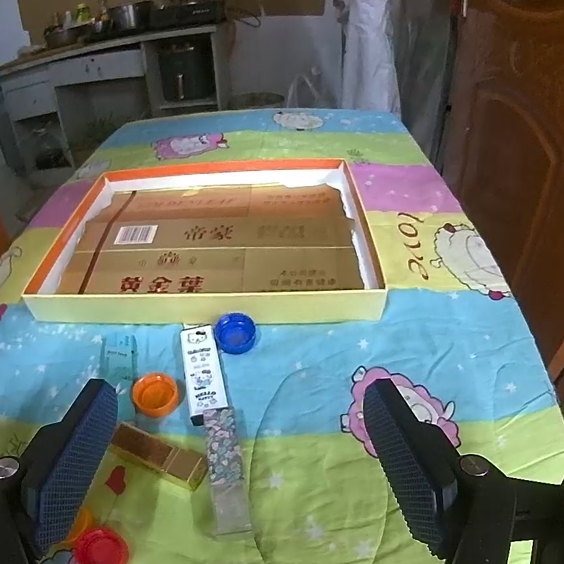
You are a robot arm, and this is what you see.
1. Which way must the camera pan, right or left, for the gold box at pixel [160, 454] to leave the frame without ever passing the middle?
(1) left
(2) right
(2) right
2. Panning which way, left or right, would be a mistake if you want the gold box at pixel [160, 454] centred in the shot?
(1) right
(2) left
(1) right
